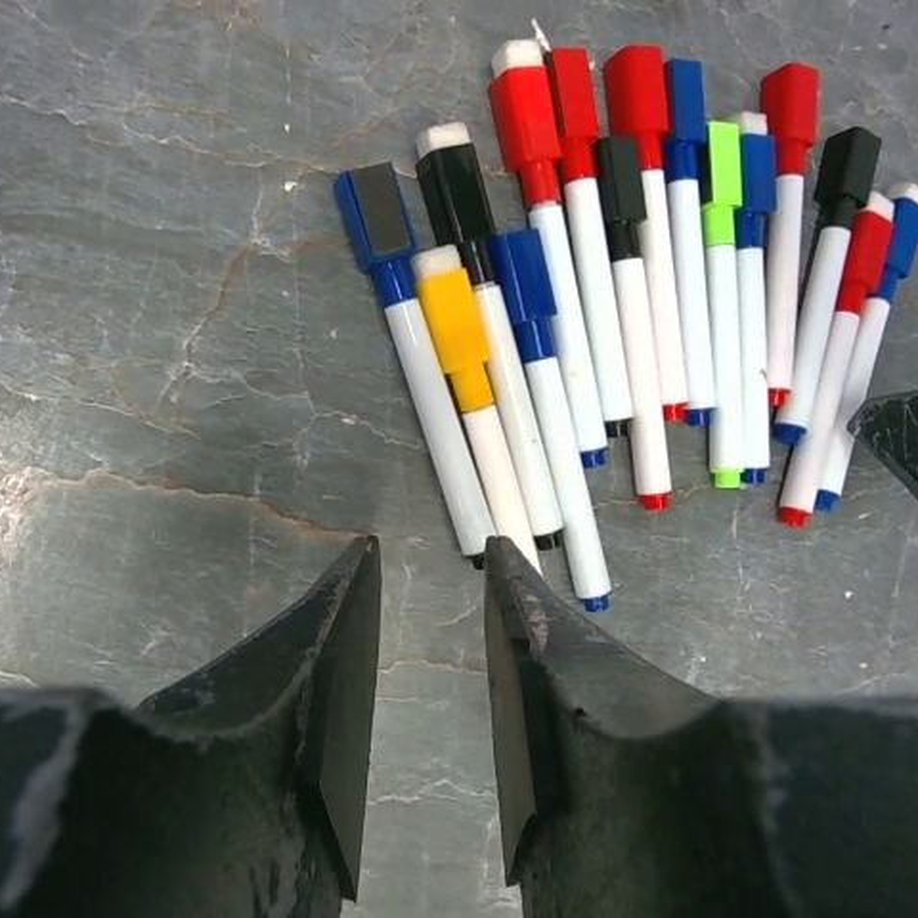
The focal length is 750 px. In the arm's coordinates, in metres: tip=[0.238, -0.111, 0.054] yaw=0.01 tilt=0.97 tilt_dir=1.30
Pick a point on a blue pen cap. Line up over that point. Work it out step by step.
Blue pen cap: at (517, 253)
Spot straight below the gripper: (367, 539)
Offset right in the picture ≈ 0.036 m
Offset up in the picture ≈ 0.074 m
Picture right, in the arm's axes = (cos(yaw), sin(yaw)) = (cos(0.01), sin(0.01)) = (1.000, 0.010)
Picture up, in the arm's axes = (-sin(yaw), cos(yaw)) = (-0.010, 1.000)
Move = offset right · picture right + offset up · picture up = 0.036 · (1.000, 0.010) + 0.074 · (-0.010, 1.000) = (0.035, 0.074) m
Target = tip + move = (0.238, -0.111) + (0.035, 0.074) = (0.273, -0.037) m
Distance to move = √(0.035² + 0.074²) = 0.082 m
Lined up before the move (within 0.02 m)? 0.082 ≥ 0.02, so no
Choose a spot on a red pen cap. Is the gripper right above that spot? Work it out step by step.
Red pen cap: at (635, 90)
Spot straight below the gripper: (367, 539)
Offset right in the picture ≈ 0.073 m
Offset up in the picture ≈ 0.123 m
Picture right, in the arm's axes = (cos(yaw), sin(yaw)) = (cos(0.01), sin(0.01)) = (1.000, 0.010)
Picture up, in the arm's axes = (-sin(yaw), cos(yaw)) = (-0.010, 1.000)
Move = offset right · picture right + offset up · picture up = 0.073 · (1.000, 0.010) + 0.123 · (-0.010, 1.000) = (0.072, 0.124) m
Target = tip + move = (0.238, -0.111) + (0.072, 0.124) = (0.310, 0.013) m
Distance to move = √(0.072² + 0.124²) = 0.143 m
Lined up (within 0.02 m)? 0.143 ≥ 0.02, so no
